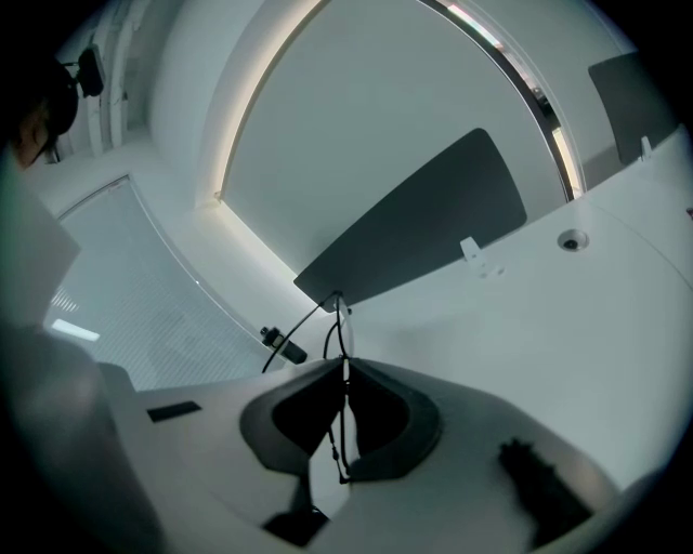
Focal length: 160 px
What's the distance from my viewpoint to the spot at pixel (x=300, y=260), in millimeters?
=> 919
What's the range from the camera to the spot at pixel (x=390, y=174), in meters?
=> 0.507
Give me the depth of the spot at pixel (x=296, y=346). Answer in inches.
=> 24.7
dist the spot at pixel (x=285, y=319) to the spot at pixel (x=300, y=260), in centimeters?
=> 35.1
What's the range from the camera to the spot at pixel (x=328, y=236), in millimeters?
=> 738
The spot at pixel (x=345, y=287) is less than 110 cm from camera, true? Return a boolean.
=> true
